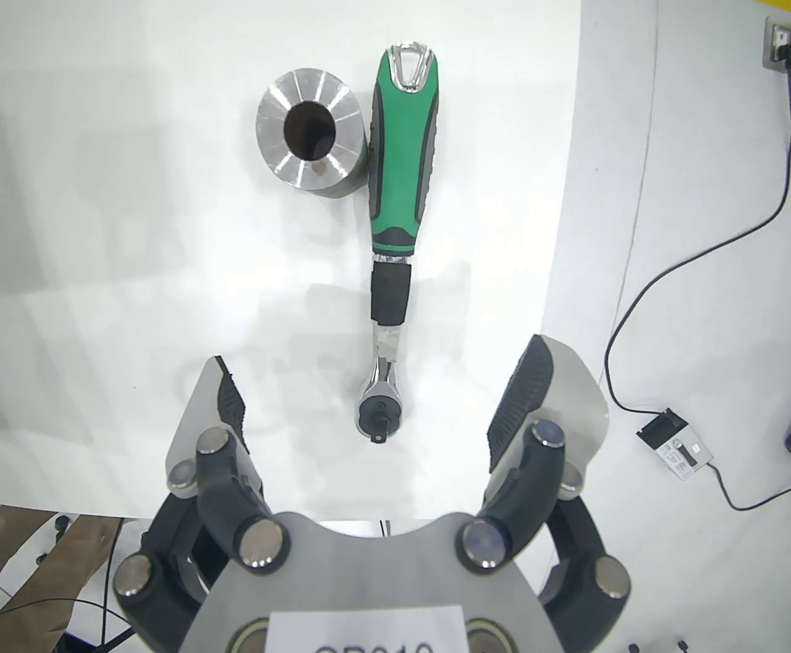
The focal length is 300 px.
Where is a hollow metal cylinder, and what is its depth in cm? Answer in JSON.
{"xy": [309, 121], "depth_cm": 11.6}
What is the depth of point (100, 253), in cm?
16.8
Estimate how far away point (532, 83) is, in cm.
13.7
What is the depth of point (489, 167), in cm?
15.3
